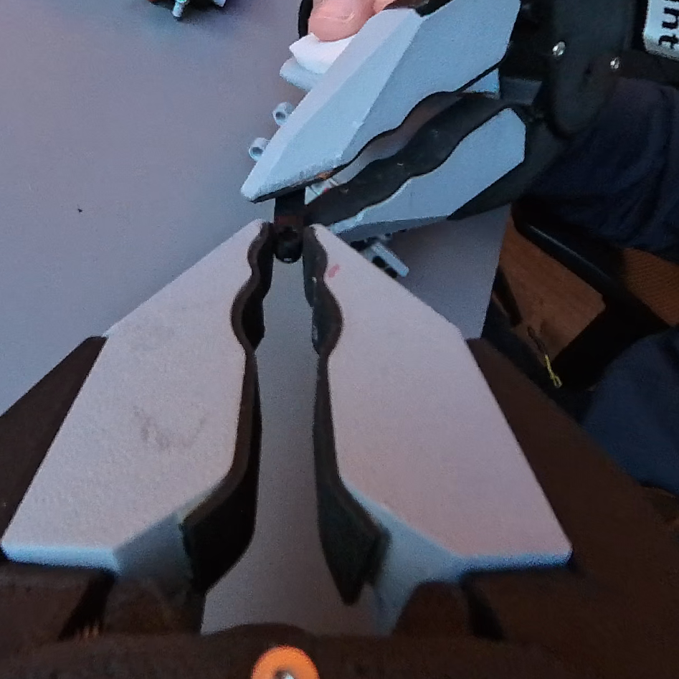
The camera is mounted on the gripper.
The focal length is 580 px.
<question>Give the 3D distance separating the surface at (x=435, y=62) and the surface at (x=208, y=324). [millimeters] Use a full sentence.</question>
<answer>The distance separating the surface at (x=435, y=62) and the surface at (x=208, y=324) is roughly 105 mm.</answer>
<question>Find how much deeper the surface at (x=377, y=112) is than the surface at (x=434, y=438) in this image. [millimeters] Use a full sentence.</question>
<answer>How much farther the surface at (x=377, y=112) is than the surface at (x=434, y=438) from the camera: 67 mm.</answer>
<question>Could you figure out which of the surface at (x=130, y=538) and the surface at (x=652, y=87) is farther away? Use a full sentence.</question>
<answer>From the camera's viewpoint, the farther of the surface at (x=130, y=538) and the surface at (x=652, y=87) is the surface at (x=652, y=87).</answer>
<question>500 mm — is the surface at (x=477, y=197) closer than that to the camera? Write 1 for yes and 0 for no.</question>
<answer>1</answer>
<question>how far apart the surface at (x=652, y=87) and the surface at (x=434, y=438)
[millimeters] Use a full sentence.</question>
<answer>The distance of the surface at (x=652, y=87) from the surface at (x=434, y=438) is about 390 mm.</answer>
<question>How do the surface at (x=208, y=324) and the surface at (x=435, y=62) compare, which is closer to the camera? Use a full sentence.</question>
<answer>Looking at the surface at (x=208, y=324) and the surface at (x=435, y=62), the camera sits closer to the surface at (x=208, y=324).</answer>
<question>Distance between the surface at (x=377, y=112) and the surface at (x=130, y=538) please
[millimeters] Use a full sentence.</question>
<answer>Going straight from the surface at (x=377, y=112) to the surface at (x=130, y=538) covers 120 mm.</answer>
